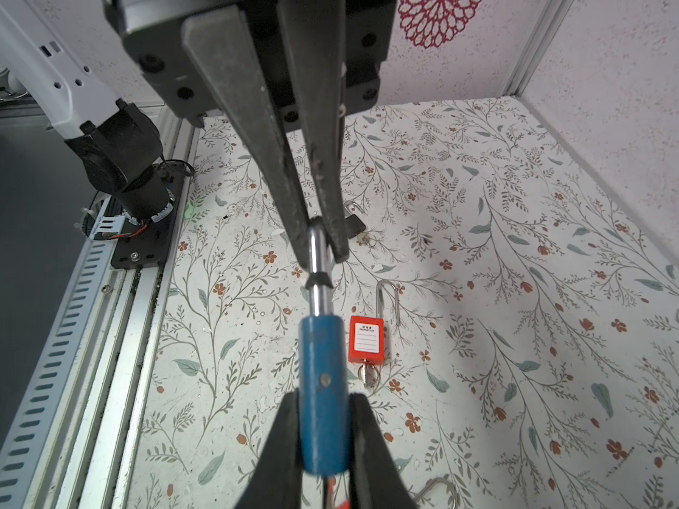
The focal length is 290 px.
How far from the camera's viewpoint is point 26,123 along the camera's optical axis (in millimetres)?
548

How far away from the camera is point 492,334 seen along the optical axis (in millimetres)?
360

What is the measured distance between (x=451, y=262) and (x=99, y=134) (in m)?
0.46

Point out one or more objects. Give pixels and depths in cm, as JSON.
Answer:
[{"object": "floral tabletop", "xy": [540, 308], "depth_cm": 38.2}]

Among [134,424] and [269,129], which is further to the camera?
[134,424]

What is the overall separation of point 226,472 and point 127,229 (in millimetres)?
337

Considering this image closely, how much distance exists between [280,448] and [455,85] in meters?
0.82

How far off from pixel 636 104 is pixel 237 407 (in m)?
0.74

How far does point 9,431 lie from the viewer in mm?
276

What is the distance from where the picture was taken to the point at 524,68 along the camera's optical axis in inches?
26.24

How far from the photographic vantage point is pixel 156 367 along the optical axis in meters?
0.32

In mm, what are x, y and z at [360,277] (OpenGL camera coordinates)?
(28, -29, -393)

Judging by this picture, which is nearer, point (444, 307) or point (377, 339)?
point (377, 339)

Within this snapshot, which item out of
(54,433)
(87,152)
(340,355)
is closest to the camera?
(340,355)

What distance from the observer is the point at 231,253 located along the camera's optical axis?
40.3 centimetres

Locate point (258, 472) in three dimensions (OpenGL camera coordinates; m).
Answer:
(-0.018, -0.045, -0.064)

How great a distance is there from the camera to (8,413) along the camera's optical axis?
28.5 centimetres

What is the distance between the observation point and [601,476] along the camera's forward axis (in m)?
0.29
